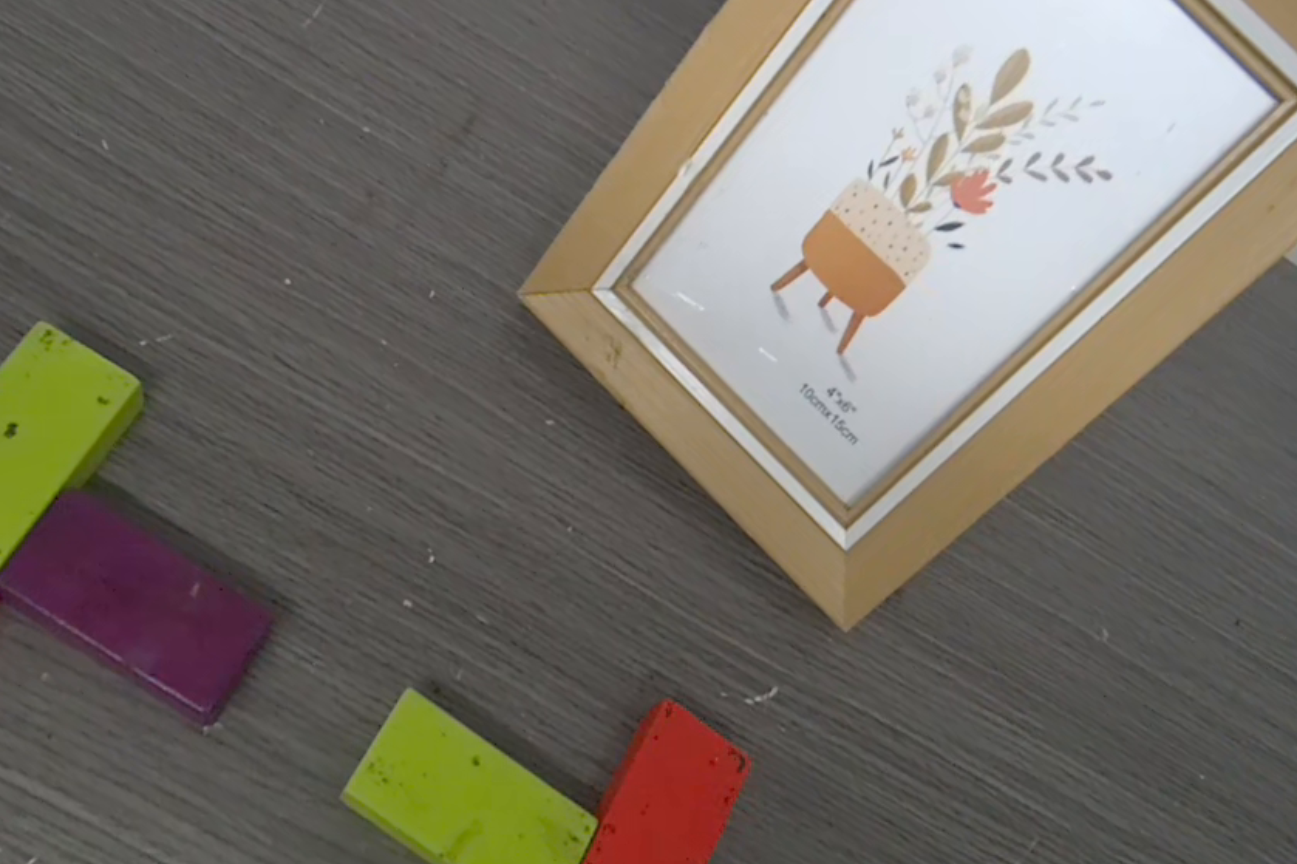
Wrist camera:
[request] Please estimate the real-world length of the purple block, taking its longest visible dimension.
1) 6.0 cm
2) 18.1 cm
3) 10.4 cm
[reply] 1
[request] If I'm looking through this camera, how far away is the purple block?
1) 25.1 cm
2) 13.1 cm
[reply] 1
